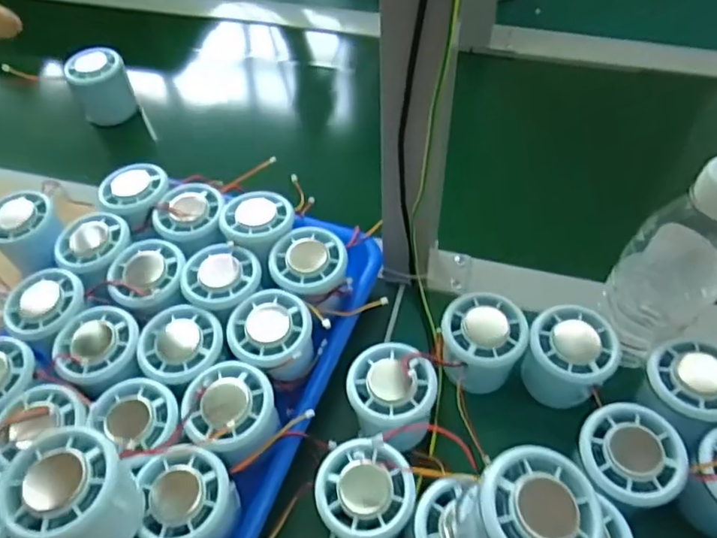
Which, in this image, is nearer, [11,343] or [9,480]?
[9,480]

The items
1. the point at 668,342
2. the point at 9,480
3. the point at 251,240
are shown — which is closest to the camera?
the point at 9,480

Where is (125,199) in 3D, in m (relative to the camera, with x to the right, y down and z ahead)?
(-0.188, -0.056, 0.459)

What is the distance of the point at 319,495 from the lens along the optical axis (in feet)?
1.088

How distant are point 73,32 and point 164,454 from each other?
0.835 meters

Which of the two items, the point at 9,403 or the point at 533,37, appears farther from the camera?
the point at 533,37

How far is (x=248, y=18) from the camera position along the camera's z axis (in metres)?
1.033

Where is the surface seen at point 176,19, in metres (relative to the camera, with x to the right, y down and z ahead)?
(-0.315, -0.430, 0.984)

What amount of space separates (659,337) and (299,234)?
25.9cm

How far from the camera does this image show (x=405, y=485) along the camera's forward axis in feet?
1.093

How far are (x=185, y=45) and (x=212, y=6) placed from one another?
0.274 ft

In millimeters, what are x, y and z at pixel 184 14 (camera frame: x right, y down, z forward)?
(-302, -440, 989)

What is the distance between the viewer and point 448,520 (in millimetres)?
312

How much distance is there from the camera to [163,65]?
101.0cm

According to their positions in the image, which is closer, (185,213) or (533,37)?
(185,213)

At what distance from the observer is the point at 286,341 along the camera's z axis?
38.3cm

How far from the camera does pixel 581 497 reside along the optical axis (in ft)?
0.882

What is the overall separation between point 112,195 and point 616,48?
0.574 meters

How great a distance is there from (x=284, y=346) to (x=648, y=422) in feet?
0.751

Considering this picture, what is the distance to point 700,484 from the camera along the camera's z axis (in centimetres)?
32.5

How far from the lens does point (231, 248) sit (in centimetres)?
41.9

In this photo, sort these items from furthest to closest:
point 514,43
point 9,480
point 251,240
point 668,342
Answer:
point 514,43 → point 251,240 → point 668,342 → point 9,480
